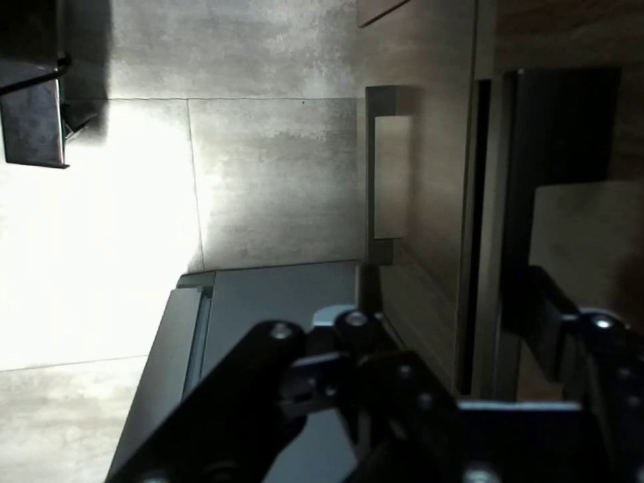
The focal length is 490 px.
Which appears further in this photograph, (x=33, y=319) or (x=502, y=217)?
(x=33, y=319)

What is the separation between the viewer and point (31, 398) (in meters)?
0.924

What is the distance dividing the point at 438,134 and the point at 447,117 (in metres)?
0.027

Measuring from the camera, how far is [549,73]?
0.482 feet

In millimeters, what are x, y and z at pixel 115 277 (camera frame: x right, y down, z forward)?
(-359, 63, 886)

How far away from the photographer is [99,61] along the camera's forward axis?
79.0 cm

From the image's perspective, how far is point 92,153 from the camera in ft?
2.706

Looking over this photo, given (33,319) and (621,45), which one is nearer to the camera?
(621,45)

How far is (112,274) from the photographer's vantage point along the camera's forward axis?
0.885 m

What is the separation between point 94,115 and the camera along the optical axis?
80.8 centimetres

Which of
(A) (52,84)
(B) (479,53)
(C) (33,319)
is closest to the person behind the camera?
(B) (479,53)

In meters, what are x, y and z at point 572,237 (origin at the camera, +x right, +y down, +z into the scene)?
(0.090, -0.001, 0.172)

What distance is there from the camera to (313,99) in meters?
0.855

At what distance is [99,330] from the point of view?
2.983ft

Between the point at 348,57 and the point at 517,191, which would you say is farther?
the point at 348,57

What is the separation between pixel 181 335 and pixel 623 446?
65.1cm

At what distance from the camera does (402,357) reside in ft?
0.329

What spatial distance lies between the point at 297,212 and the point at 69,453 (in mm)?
631

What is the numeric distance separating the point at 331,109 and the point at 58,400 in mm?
723

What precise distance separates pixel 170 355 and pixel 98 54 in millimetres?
486

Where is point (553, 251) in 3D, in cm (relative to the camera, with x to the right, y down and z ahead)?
(8.8, 0.4, 18.1)

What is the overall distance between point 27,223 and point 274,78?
1.536ft

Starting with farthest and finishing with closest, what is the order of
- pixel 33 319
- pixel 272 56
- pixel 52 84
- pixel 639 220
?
1. pixel 33 319
2. pixel 272 56
3. pixel 52 84
4. pixel 639 220
